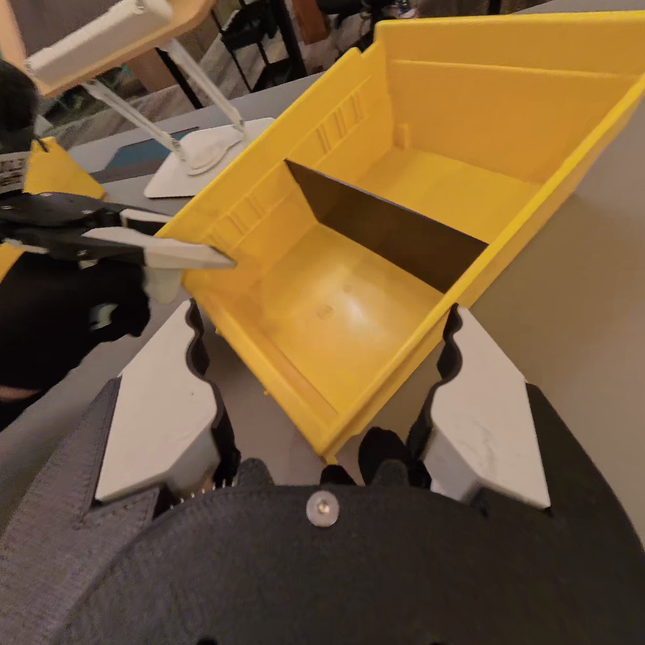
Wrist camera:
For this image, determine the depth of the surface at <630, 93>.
13.3 centimeters.
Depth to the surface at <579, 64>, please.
16.8 centimeters.
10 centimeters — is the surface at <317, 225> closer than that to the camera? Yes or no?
No.
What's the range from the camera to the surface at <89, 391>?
31.9 centimeters.
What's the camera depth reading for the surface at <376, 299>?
24.0 centimeters.
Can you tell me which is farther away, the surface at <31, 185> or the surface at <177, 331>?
The surface at <31, 185>.
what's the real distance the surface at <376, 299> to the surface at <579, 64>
19.3 centimeters.
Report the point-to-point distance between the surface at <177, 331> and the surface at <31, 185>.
62.4 centimeters.
